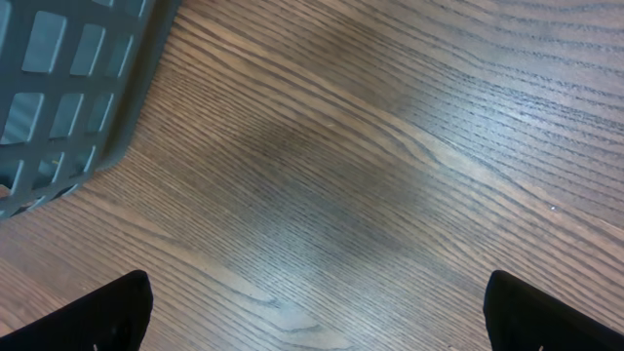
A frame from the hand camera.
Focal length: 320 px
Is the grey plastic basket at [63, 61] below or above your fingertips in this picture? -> above
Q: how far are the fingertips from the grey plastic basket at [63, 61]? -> 0.15 metres
